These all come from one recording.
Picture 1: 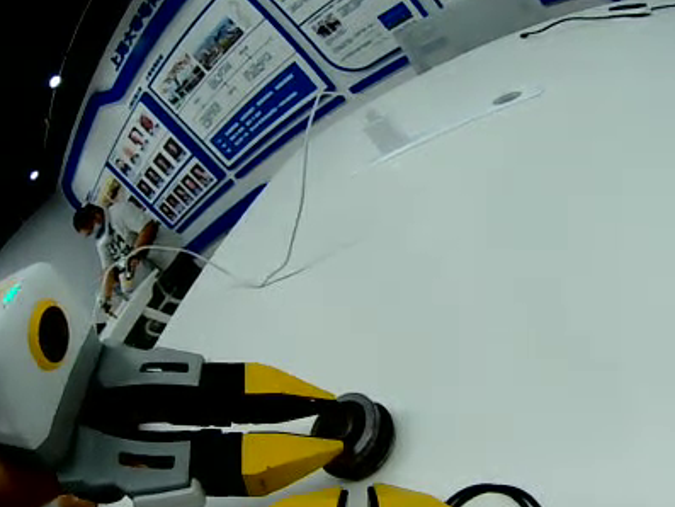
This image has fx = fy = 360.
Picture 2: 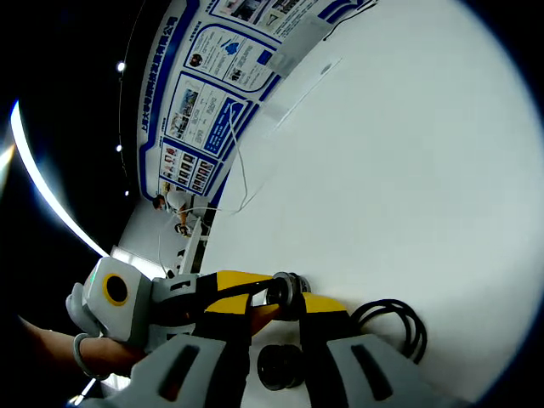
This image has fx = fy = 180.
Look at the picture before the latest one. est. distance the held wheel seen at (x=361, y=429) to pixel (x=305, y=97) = 242.7 cm
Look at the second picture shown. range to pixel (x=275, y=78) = 167.6 cm
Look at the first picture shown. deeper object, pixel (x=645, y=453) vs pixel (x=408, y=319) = pixel (x=408, y=319)
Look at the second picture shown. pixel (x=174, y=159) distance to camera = 286.4 cm
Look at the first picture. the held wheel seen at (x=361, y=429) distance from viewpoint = 15.3 cm
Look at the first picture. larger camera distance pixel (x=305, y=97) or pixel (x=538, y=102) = pixel (x=305, y=97)
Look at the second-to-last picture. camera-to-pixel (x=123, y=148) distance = 303.6 cm
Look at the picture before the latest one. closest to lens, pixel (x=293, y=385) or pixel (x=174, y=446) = pixel (x=174, y=446)
